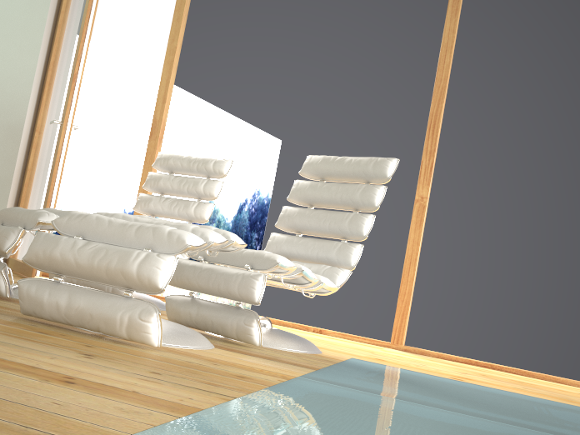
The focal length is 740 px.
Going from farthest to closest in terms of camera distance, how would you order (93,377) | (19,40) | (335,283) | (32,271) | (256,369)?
(19,40), (32,271), (335,283), (256,369), (93,377)

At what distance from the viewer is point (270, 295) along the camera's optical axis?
4816 mm

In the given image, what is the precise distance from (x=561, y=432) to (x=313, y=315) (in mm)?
2590

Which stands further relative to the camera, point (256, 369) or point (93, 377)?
point (256, 369)

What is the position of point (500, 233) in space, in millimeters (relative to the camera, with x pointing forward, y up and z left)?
(4533, -98, -1265)

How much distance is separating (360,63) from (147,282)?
3018 millimetres

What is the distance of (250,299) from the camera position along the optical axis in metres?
2.92

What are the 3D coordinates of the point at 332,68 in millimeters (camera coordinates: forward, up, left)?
(4914, 985, -282)

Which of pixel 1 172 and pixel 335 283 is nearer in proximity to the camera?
pixel 335 283

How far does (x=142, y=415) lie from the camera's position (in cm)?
133

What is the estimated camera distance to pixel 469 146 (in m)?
4.64

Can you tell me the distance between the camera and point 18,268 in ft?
15.9

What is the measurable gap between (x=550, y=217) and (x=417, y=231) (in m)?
0.78

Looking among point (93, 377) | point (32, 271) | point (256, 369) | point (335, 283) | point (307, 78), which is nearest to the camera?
point (93, 377)

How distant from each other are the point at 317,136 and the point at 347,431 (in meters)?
3.45

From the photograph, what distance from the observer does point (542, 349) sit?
4.39 meters

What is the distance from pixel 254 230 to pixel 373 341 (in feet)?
3.46

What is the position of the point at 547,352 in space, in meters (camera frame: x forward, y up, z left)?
(4.38, -0.79, -1.49)

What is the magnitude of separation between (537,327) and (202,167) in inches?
87.1

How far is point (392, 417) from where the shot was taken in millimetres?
1885

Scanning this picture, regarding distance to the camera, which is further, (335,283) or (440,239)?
(440,239)

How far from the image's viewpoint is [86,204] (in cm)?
2306

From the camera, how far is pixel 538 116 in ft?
15.0
